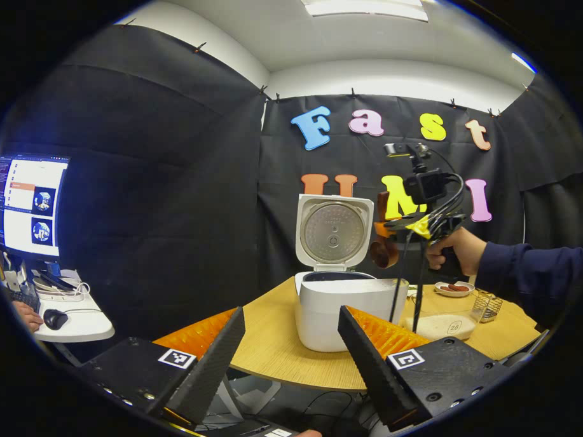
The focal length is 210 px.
Input: From this vantage point, how far off is the point at (267, 185)? (in cm) No need to be exact. Answer in JSON.
Output: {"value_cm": 121}
Input: Quick sanity check: the point at (343, 227) more than 100 cm out from the camera? Answer in JSON.
Output: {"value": false}
Input: Estimate how far from the lens the point at (372, 130) is. (in cm) No need to be exact. Answer in JSON.
Output: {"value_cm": 112}
Input: How big is the depth gap between the point at (325, 150) and the point at (356, 254)? (in cm) No need to be exact. Answer in JSON.
Output: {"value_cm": 58}
Input: From this vantage point, how far off is the point at (342, 273)? (in cm) No need to be exact. Answer in JSON.
Output: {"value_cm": 59}
Input: distance the point at (267, 185) and the point at (277, 79)
(in cm) No need to be exact. Answer in JSON.
Output: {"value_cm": 157}
Input: Along the viewing direction, how far away is the point at (277, 79)? (in cm) No need to be exact. Answer in JSON.
Output: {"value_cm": 170}
